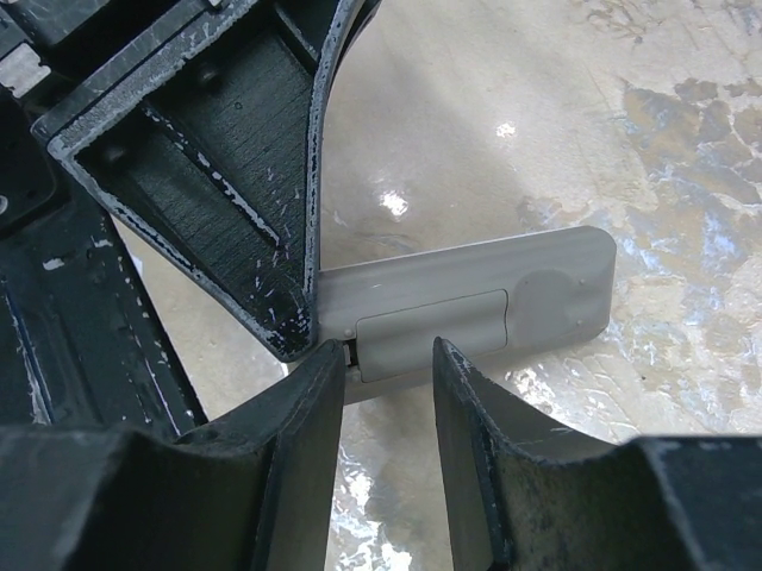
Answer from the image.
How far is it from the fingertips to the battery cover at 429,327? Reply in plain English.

The gap from the gripper tips to the battery cover at 429,327 is around 2 centimeters.

